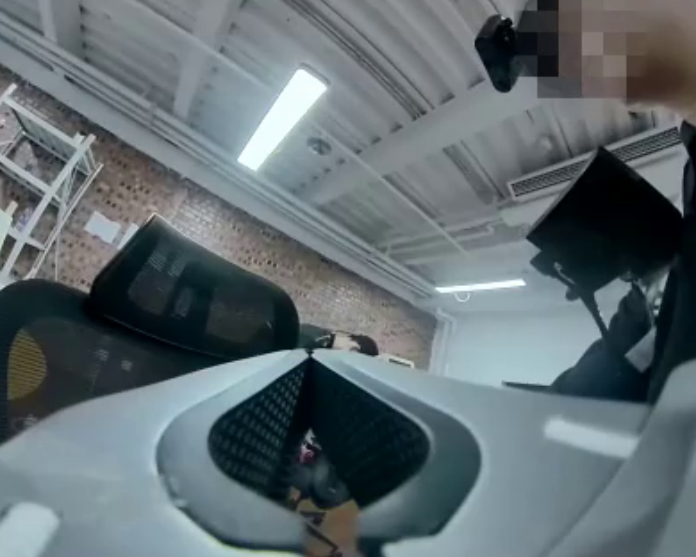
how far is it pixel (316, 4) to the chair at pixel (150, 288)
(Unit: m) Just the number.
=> 1.90
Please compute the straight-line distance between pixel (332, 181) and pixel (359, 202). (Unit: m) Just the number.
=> 0.60
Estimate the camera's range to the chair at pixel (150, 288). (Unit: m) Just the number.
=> 0.29
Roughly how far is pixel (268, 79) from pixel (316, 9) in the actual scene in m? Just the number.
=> 0.77
